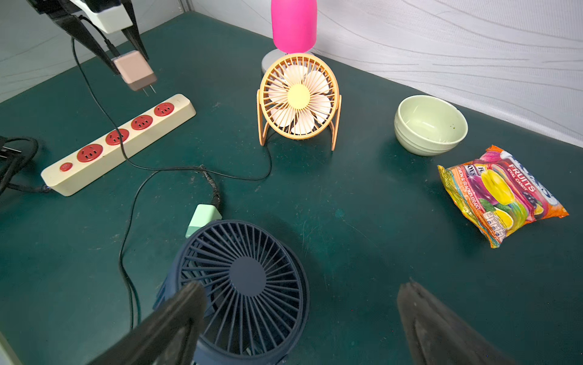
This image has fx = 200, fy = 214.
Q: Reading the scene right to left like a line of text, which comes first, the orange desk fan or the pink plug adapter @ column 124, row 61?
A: The orange desk fan
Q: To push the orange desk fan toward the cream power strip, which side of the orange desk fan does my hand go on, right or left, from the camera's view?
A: Right
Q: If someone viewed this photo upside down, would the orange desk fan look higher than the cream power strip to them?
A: No
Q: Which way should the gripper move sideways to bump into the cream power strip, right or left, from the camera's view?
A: Left
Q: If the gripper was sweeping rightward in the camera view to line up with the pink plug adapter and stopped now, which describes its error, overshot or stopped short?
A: Overshot
